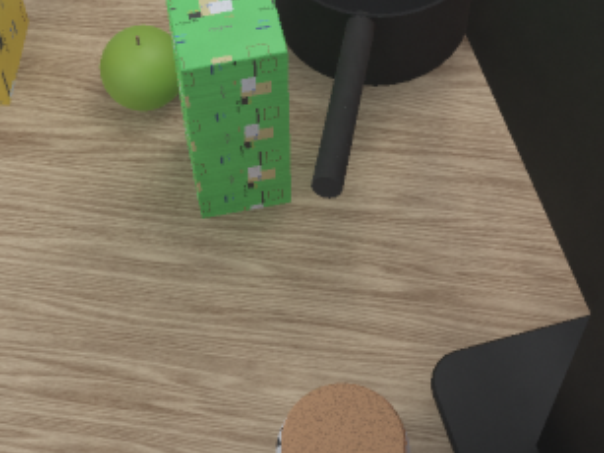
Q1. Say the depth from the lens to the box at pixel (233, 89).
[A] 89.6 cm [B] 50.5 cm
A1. [A]

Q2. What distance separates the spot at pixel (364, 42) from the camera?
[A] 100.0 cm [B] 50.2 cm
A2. [A]

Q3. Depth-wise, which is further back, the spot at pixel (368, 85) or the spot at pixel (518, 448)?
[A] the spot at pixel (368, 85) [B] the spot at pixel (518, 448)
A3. [A]

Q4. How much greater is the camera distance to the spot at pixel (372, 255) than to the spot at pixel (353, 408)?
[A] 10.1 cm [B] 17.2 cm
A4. [B]

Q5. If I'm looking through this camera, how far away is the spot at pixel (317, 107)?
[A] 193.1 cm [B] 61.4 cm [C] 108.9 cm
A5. [C]

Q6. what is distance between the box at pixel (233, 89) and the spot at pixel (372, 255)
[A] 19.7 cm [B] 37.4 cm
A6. [A]

